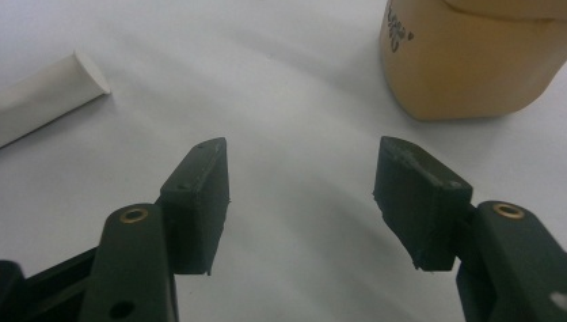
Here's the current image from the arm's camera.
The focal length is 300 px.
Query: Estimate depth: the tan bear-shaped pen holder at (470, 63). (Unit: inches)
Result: 4.2 in
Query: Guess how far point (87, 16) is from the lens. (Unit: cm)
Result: 21.0 cm
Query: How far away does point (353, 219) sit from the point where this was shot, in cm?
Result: 12.4 cm
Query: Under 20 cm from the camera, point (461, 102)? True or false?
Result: True
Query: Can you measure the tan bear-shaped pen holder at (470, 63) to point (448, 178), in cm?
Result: 5.6 cm
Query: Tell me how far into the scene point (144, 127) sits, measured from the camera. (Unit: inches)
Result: 6.2 in
